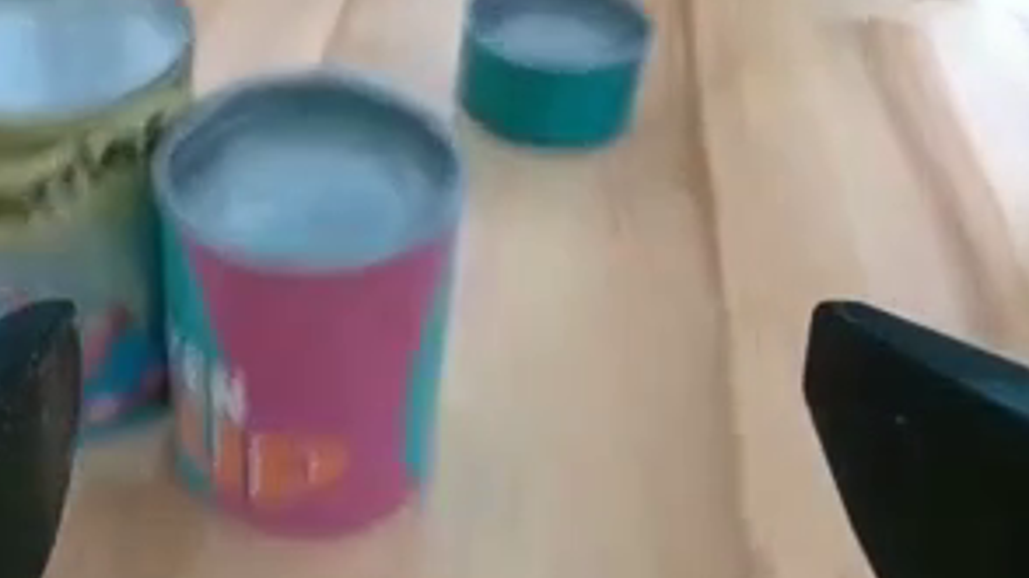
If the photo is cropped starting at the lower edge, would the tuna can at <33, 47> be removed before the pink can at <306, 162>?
no
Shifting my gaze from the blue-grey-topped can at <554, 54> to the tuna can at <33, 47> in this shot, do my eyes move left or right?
left
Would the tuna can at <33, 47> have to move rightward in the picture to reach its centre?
yes
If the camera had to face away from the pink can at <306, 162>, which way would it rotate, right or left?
right
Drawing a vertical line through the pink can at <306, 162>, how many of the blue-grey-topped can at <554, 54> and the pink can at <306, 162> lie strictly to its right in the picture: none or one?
one
